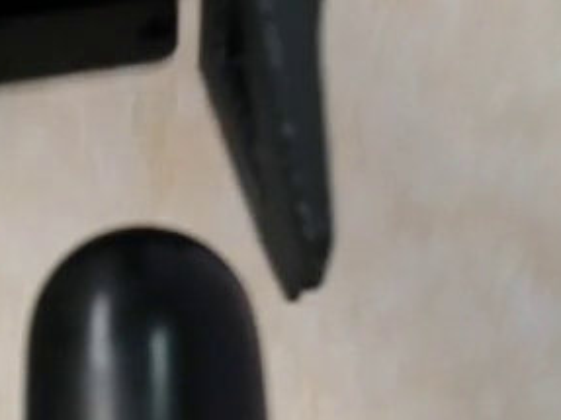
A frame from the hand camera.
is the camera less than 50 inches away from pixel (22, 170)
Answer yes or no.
Yes.
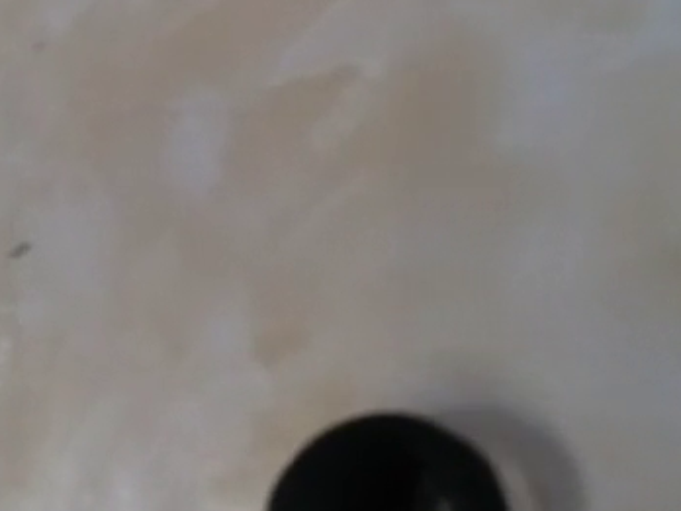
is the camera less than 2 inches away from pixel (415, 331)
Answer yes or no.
No.
